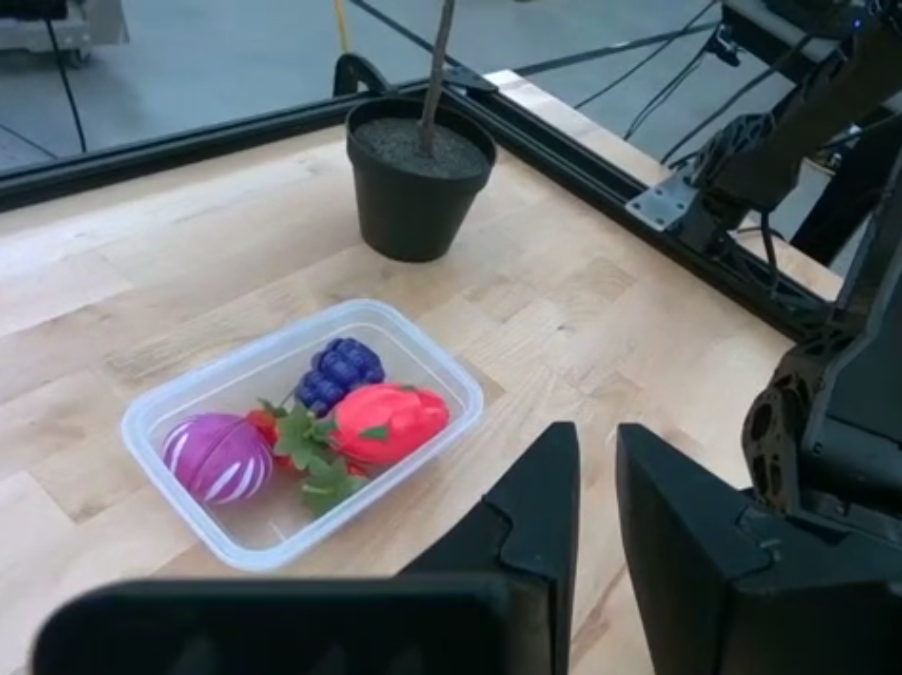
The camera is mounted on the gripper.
Prompt: Is the tupperware located at (x=170, y=409) at a distance of less than 8.2 inches from the tips of the gripper fingers?
Response: No

